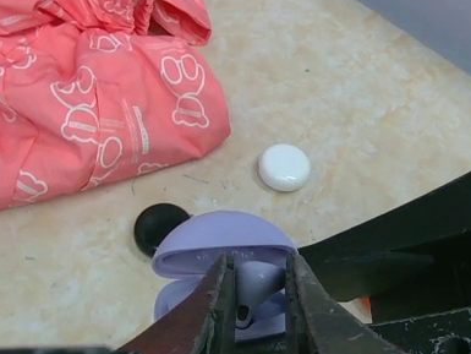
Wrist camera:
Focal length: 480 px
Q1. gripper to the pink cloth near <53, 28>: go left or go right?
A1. Left

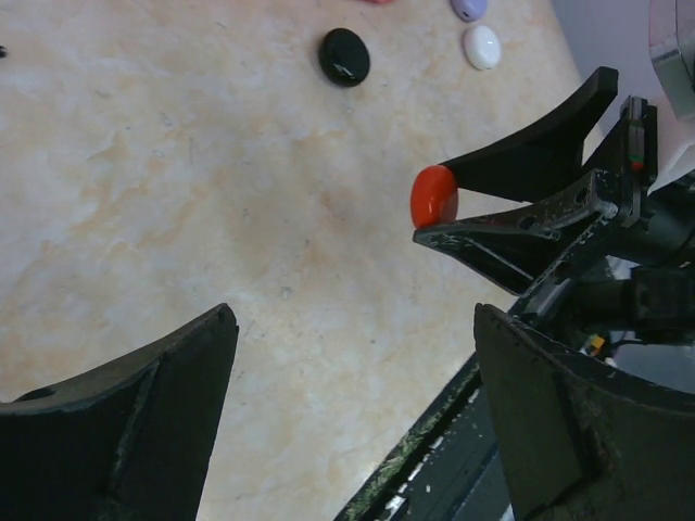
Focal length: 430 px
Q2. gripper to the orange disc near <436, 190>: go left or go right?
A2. Right

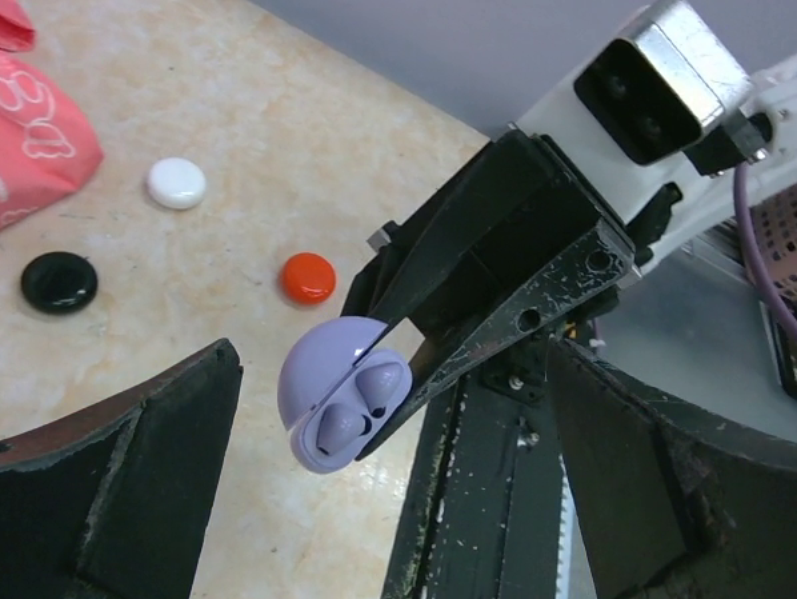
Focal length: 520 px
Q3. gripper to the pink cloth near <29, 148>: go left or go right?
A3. Left

